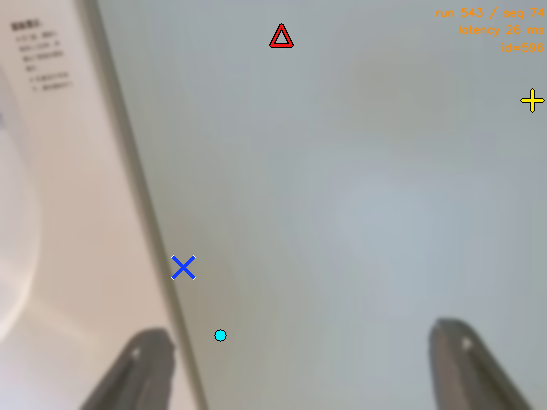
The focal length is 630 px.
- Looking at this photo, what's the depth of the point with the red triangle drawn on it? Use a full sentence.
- The camera's distance to the point with the red triangle drawn on it comes out to 43.0 centimeters.
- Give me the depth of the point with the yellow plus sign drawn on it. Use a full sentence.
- The estimated depth of the point with the yellow plus sign drawn on it from the camera is 43.9 centimeters.
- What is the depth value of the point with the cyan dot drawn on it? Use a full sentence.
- The picture puts the point with the cyan dot drawn on it at a depth of 54.1 centimeters.
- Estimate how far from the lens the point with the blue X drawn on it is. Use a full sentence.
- The point with the blue X drawn on it is at a depth of 51.2 centimeters.
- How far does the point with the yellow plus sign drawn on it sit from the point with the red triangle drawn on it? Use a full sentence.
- Taking depth into account, the point with the red triangle drawn on it and the point with the yellow plus sign drawn on it are 18.0 centimeters apart.
